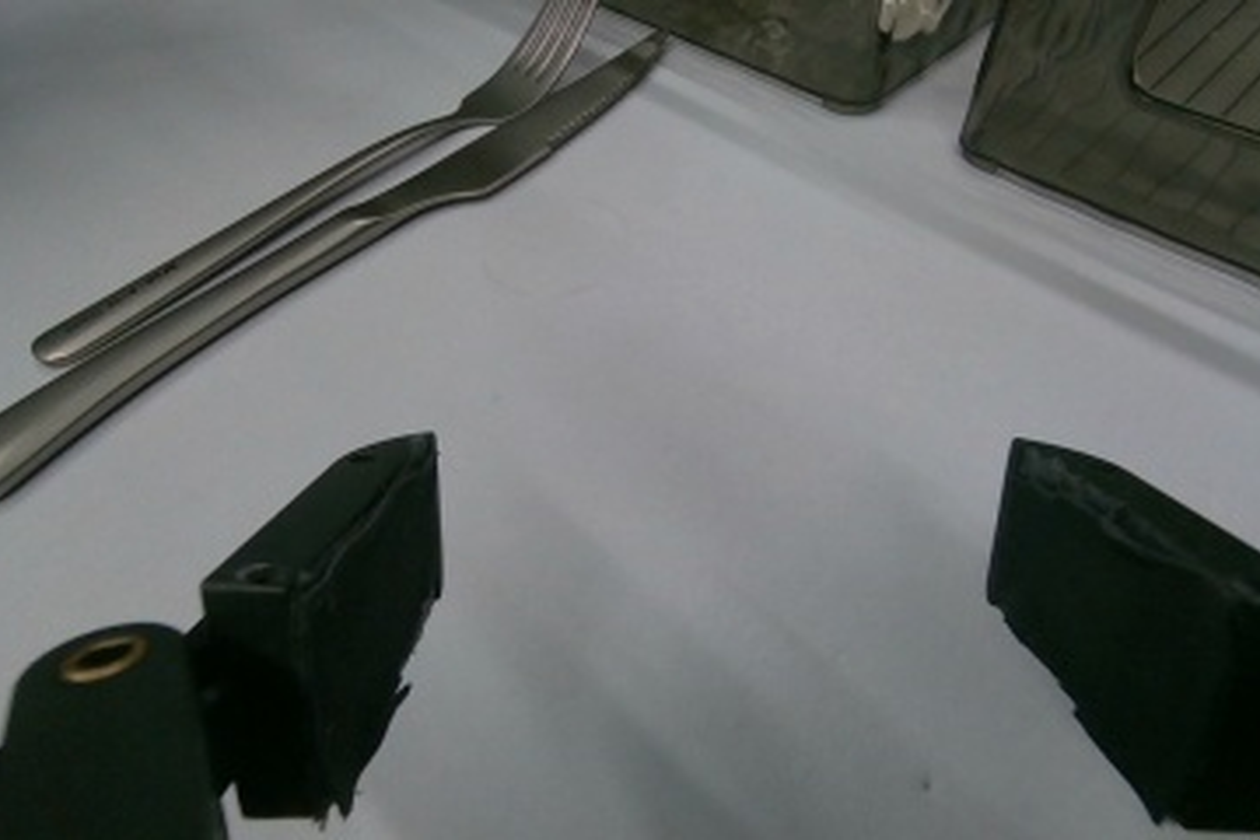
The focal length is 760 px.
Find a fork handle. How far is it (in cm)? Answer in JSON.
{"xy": [113, 316], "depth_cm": 18.7}
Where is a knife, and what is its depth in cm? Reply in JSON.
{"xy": [29, 432], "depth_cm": 16.5}
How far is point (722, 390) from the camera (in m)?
0.162
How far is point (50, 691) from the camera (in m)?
0.056
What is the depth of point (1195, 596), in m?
0.064
